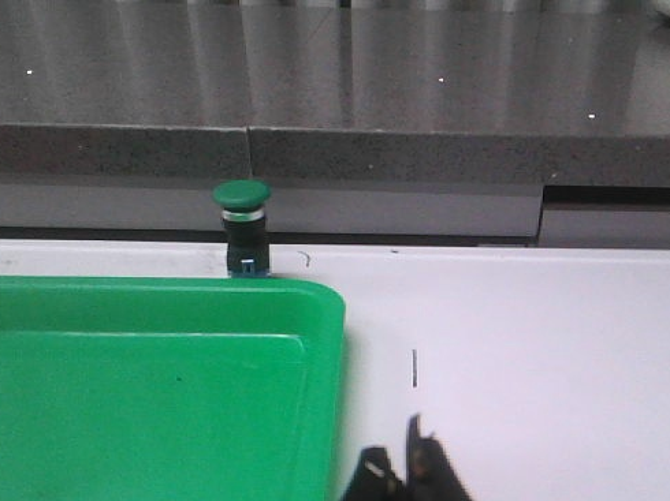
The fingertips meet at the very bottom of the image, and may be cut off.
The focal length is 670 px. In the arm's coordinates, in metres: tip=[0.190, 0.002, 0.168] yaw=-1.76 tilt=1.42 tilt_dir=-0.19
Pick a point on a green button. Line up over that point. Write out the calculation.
Green button: at (242, 224)
Where the gripper would land: below the image
Offset right in the image ≈ -0.103 m
Offset up in the image ≈ 0.329 m
Image right, in the arm's axes = (cos(yaw), sin(yaw)) = (cos(-1.76), sin(-1.76)) = (-0.188, -0.982)
Image up, in the arm's axes = (-sin(yaw), cos(yaw)) = (0.982, -0.188)
Move = offset right × image right + offset up × image up = -0.103 × (-0.188, -0.982) + 0.329 × (0.982, -0.188) = (0.342, 0.039) m
Goal = tip + move = (0.190, 0.002) + (0.342, 0.039) = (0.532, 0.041) m
Length of the move = √(0.342² + 0.039²) = 0.344 m
Lined up already (within 0.02 m)? 0.344 ≥ 0.02, so no
